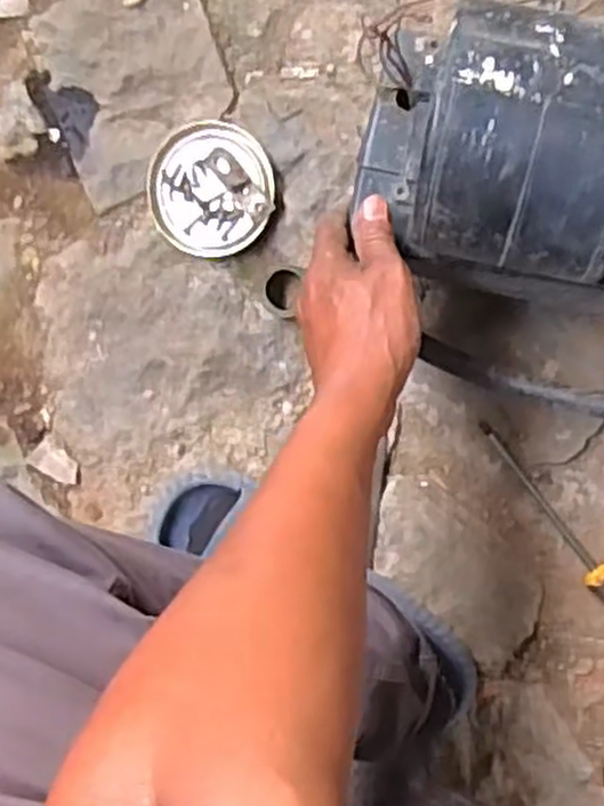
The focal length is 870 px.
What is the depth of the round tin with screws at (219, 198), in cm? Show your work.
Edge pixels: (211, 119), (211, 260)
Actual span ≈ 11.5 cm
Span in the image = 260 - 119 = 141 px
Depth = focal length * actual span / span in the image = 870 * 11.5 / 141 = 71.0 cm
